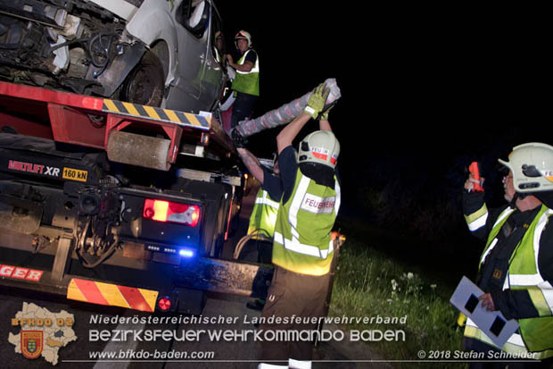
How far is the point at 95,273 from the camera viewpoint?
136 inches

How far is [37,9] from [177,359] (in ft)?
9.70

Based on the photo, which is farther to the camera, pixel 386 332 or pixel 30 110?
pixel 386 332

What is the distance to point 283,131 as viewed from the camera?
9.95 feet

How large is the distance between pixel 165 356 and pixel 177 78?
283cm

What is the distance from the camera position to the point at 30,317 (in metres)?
3.39

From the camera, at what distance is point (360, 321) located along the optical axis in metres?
4.96

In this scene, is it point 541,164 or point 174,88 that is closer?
point 541,164

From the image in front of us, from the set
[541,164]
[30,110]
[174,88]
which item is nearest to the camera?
[541,164]

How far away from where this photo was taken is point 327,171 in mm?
2912

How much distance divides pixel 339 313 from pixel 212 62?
12.6ft

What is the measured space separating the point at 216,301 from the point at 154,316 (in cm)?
93

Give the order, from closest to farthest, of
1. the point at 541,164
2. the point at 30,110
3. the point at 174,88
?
the point at 541,164 → the point at 30,110 → the point at 174,88

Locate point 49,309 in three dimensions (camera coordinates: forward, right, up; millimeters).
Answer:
(3682, -2190, -1205)

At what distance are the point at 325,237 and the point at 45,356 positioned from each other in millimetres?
2376

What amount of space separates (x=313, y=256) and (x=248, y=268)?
1.80 ft

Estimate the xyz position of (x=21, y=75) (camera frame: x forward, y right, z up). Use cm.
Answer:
(312, -208, 89)

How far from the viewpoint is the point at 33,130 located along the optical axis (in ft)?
13.4

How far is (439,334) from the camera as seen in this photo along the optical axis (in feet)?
16.1

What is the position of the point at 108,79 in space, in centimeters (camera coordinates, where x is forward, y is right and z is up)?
(316, -139, 87)

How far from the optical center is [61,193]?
3.34 m

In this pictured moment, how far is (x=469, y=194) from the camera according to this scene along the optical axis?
330 cm
